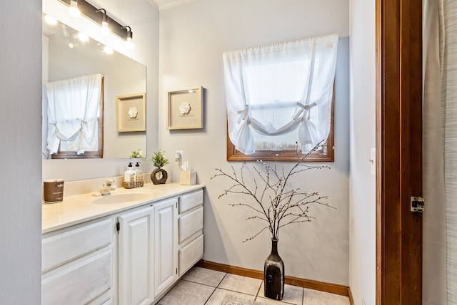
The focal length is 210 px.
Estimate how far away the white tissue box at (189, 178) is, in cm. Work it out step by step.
Endpoints: (180, 178), (196, 178)
Physical size ~ 16.8 cm
Apparent size = 196 - 180 = 16 px
Depth = focal length * physical size / apparent size = 210 * 16.8 / 16 = 220.5 cm
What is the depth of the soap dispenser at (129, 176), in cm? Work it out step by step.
Endpoints: (130, 162), (129, 188)
Physical size ~ 24.0 cm
Apparent size = sqrt((130 - 129)**2 + (188 - 162)**2) = 26 px
Depth = focal length * physical size / apparent size = 210 * 24.0 / 26 = 193.8 cm
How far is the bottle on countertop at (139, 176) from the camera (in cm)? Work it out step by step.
Endpoints: (137, 162), (140, 187)
Physical size ~ 24.1 cm
Apparent size = sqrt((140 - 137)**2 + (187 - 162)**2) = 25 px
Depth = focal length * physical size / apparent size = 210 * 24.1 / 25 = 202.4 cm
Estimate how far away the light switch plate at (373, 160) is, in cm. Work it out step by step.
Endpoints: (372, 148), (372, 175)
Physical size ~ 13.1 cm
Apparent size = 175 - 148 = 27 px
Depth = focal length * physical size / apparent size = 210 * 13.1 / 27 = 101.9 cm
